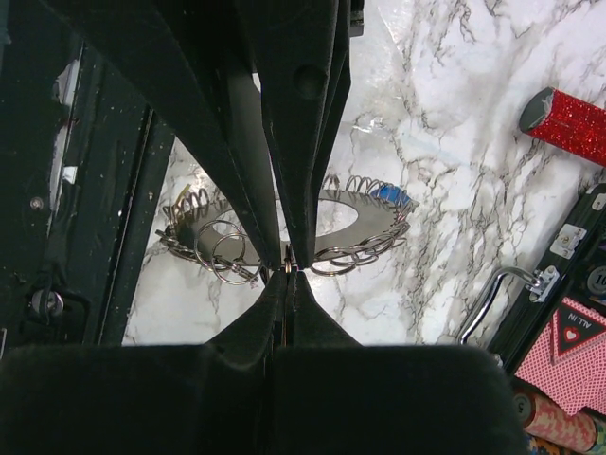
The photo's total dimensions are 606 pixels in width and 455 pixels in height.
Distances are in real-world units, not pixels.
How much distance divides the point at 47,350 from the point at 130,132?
33.9cm

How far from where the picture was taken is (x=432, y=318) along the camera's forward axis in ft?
1.22

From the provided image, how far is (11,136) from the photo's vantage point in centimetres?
32.6

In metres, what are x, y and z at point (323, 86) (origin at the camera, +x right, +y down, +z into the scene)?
(0.004, -0.034, 0.089)

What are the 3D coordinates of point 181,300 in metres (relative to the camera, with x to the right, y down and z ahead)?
(-0.123, 0.070, 0.366)

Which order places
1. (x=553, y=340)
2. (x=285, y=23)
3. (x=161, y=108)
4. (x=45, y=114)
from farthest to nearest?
(x=553, y=340) > (x=45, y=114) > (x=161, y=108) > (x=285, y=23)

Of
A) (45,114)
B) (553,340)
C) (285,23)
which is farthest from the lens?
(553,340)

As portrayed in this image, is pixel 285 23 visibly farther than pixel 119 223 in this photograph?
No

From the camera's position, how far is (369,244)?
0.581ft

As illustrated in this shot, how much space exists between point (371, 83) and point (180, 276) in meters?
0.25

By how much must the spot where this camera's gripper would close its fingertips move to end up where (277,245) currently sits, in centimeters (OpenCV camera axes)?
(-0.5, -1.3, 0.1)

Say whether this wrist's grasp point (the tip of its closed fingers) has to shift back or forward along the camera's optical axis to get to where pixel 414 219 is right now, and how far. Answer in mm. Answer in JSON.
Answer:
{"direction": "forward", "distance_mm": 198}

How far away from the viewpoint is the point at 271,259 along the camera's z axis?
5.57 inches

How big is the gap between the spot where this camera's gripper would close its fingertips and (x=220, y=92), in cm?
7.8

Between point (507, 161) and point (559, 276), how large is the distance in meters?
0.11

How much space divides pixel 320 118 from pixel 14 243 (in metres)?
0.38

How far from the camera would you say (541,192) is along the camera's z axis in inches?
13.43

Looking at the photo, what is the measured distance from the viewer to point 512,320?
35.5 centimetres

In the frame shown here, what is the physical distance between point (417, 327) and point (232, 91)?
32.9 cm

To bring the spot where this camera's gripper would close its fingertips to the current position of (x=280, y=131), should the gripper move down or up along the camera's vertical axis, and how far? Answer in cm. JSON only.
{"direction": "up", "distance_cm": 4.6}

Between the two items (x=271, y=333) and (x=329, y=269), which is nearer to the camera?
(x=271, y=333)

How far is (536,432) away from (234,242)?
0.36m

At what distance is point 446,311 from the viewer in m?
0.37

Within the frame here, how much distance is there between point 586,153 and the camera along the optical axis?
303 millimetres

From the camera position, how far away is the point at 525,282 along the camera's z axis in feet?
1.09

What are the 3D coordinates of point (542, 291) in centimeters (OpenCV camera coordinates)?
(21.0, 5.5, 32.6)

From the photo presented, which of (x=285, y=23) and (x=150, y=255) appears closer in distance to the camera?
(x=285, y=23)
